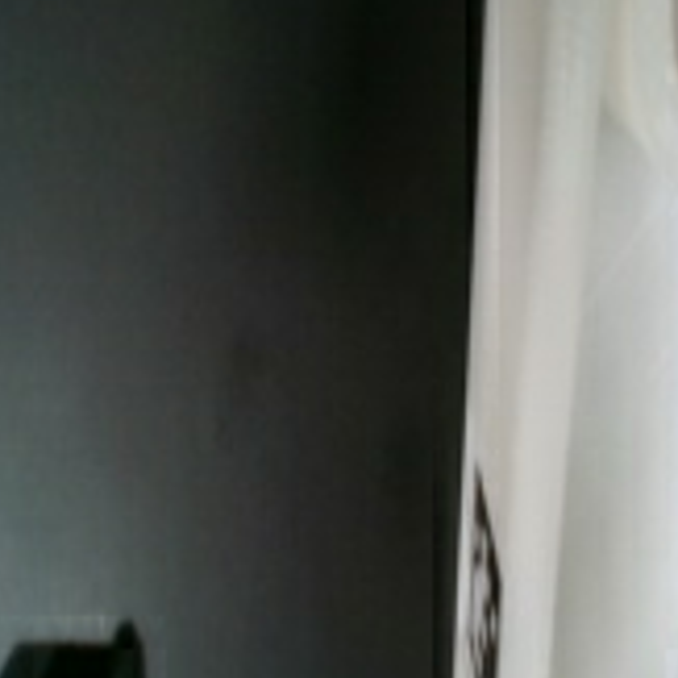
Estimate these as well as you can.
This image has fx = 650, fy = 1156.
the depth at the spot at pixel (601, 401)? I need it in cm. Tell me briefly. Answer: About 10.7cm.
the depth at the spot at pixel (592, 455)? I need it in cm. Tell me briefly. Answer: About 11.0cm.
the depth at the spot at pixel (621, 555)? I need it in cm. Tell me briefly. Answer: About 11.4cm.
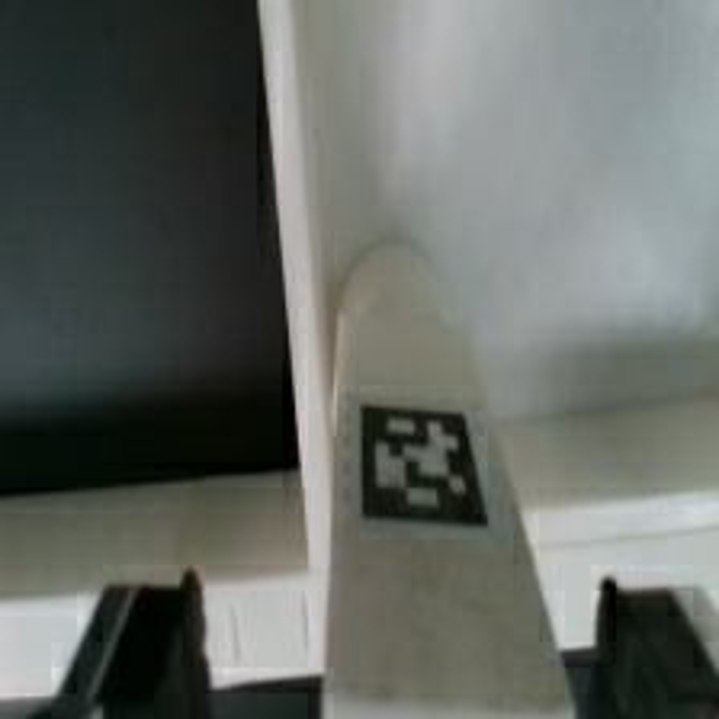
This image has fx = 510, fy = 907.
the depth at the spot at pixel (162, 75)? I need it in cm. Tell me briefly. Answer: About 13.6cm.
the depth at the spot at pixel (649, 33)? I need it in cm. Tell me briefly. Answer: About 13.0cm.
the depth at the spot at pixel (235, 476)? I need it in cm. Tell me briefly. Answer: About 16.7cm.
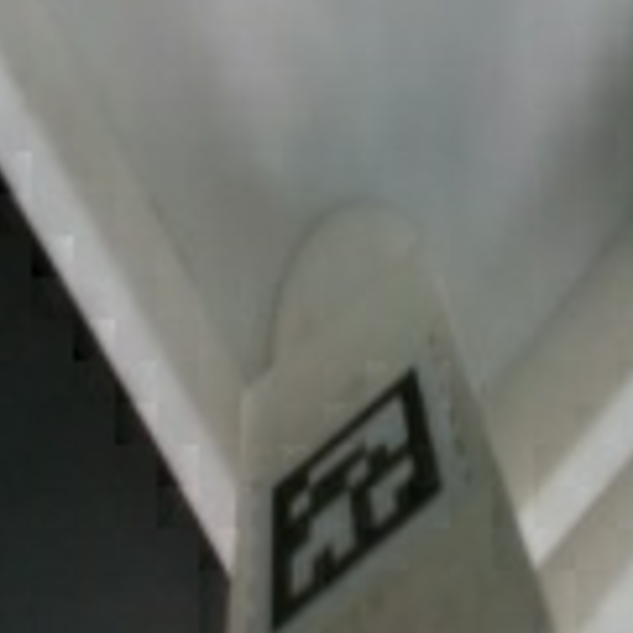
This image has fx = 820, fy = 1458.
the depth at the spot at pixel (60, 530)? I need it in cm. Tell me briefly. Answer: About 16.3cm.
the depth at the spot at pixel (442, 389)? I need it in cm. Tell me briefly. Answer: About 9.3cm.
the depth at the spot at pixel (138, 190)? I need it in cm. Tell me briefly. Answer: About 14.7cm.
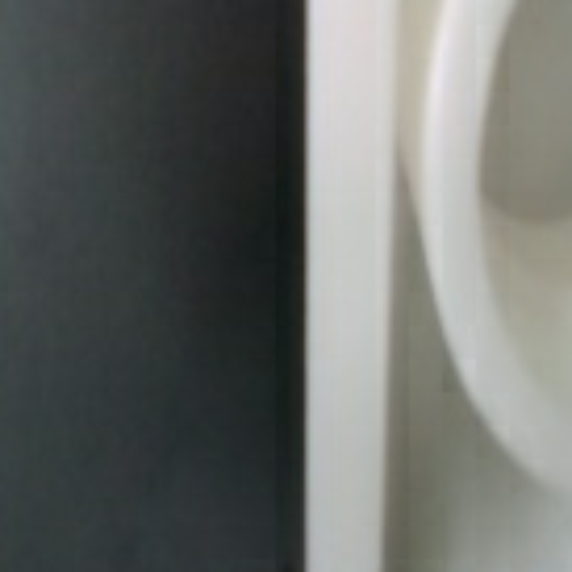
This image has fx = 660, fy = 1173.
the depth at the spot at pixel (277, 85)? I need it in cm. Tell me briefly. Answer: About 8.9cm.
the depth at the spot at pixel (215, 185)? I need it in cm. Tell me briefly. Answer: About 9.2cm.
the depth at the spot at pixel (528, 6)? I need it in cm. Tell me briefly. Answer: About 7.3cm.
